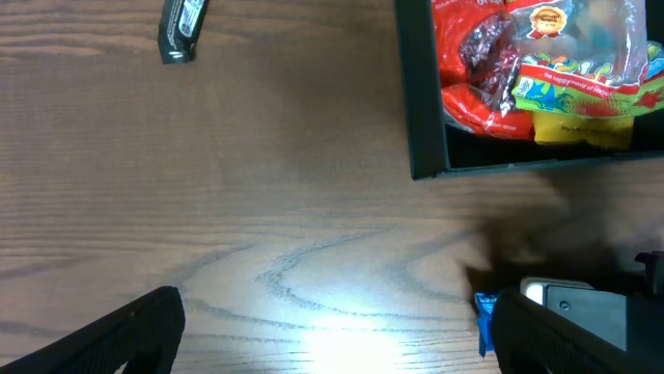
in gripper frame, up/down to the Oreo packet located at (181, 39), in metres?
up: 0.060

The gripper must shift which way to line up with the Oreo packet located at (181, 39), left or right?
left

How long is a straight line from the fingertips to the yellow packet located at (561, 129), in metres? Leave out the unit.
0.253

How far is the Oreo packet located at (181, 39) in front of your fingers, counting only the gripper's forward direction, in metres? Leave out the unit.
0.238

